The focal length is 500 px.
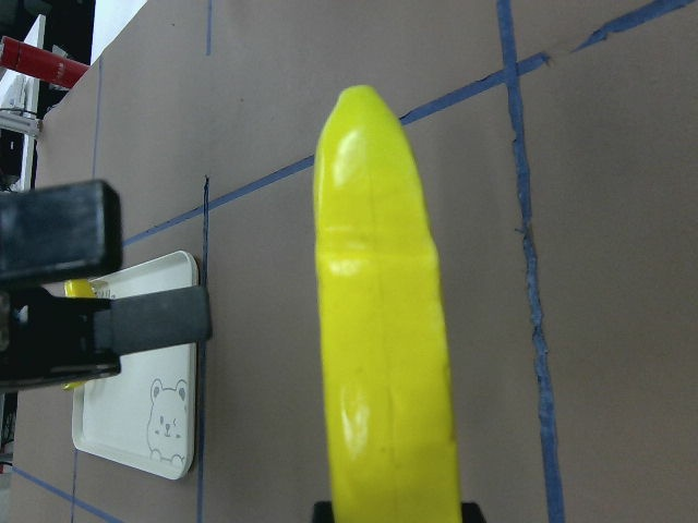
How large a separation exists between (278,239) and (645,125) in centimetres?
32.9

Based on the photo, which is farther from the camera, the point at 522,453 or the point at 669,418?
the point at 522,453

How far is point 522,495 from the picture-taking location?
0.996 feet

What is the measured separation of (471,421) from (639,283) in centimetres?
13.5

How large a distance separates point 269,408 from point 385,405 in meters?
0.400

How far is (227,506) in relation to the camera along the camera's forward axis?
515 millimetres

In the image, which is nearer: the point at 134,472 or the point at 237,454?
the point at 237,454

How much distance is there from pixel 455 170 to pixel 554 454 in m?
0.196

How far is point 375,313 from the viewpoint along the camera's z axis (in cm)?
11.3

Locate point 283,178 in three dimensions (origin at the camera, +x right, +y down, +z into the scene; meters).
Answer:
(-0.068, -0.083, 0.509)

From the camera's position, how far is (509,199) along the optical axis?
0.331 m

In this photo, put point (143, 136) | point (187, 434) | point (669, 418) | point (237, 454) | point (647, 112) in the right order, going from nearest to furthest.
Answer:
point (669, 418), point (647, 112), point (237, 454), point (187, 434), point (143, 136)

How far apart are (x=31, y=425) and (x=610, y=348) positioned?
1.117 meters

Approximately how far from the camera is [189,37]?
697 mm

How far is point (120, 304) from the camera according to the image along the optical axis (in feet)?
0.949

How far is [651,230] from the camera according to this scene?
0.271m

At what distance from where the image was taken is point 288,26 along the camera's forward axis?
53.2cm

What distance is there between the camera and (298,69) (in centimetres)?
51.1

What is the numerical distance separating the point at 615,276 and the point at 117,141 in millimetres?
810

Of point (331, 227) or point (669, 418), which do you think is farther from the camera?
point (669, 418)

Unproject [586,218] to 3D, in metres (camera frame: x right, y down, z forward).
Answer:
(0.138, -0.024, 0.295)

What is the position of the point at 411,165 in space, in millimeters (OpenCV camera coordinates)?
(15, -23, 123)

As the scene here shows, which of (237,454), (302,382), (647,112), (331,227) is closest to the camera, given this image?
(331,227)
